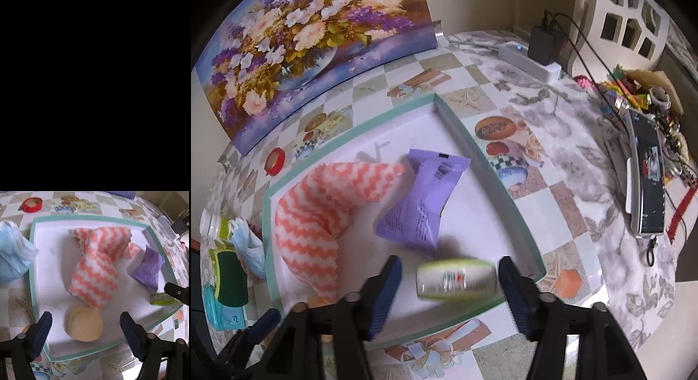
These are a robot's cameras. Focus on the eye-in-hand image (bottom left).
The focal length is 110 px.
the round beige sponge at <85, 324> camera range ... 5.8 inches
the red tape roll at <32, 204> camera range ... 8.0 inches
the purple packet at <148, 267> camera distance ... 7.8 inches
